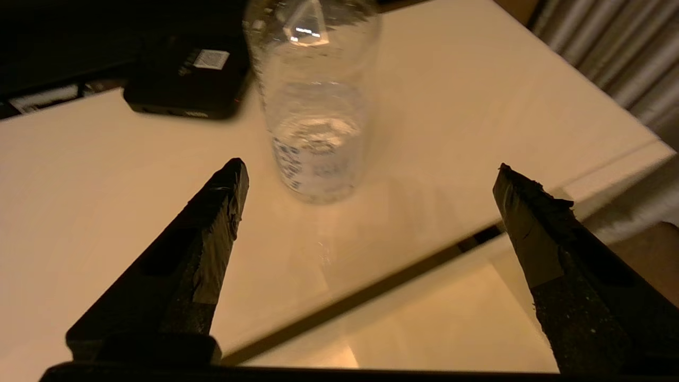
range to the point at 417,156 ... 0.29 metres
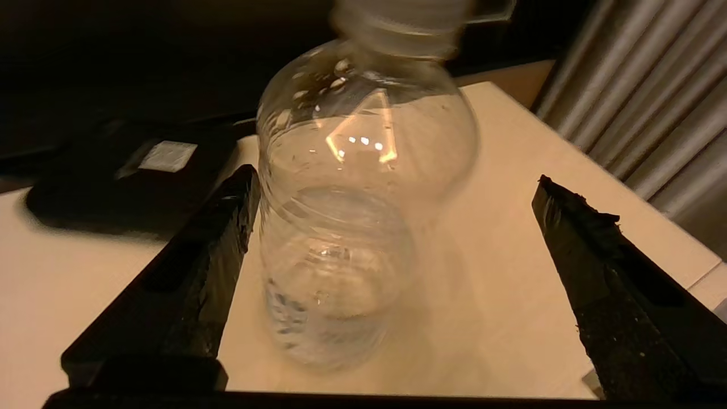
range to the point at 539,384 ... 0.20 metres
